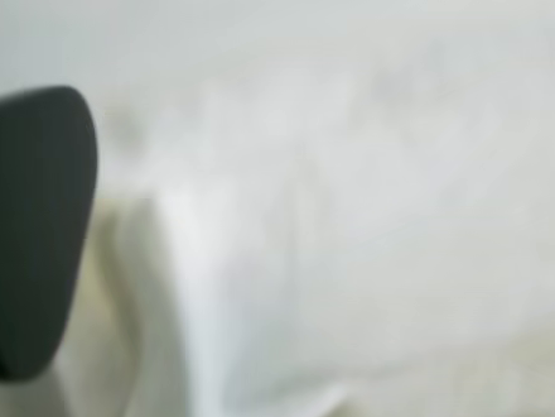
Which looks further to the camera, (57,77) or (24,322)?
(57,77)

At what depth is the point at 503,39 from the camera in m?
0.203

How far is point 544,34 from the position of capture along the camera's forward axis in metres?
0.202

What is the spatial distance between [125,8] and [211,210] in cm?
6.6

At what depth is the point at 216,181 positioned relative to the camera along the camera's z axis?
198 mm

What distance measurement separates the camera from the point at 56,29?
0.685 ft

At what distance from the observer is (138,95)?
0.665ft

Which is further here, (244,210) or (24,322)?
(244,210)

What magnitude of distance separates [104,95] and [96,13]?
0.026 m

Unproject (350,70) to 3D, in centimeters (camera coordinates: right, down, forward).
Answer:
(2.2, -4.1, 20.1)

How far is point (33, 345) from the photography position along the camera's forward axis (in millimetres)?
88

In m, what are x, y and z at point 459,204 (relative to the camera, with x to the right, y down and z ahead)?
(0.055, -0.001, 0.199)

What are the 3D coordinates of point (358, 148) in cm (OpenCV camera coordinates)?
(2.4, -1.8, 19.7)

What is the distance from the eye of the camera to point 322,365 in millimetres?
197

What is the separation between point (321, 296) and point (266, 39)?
77 millimetres

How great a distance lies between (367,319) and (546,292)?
5.4cm

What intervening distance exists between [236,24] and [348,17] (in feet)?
0.111

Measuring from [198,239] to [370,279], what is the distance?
0.050 m

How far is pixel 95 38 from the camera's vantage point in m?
0.208

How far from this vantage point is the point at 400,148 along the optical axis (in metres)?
0.199

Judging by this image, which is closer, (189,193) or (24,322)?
(24,322)
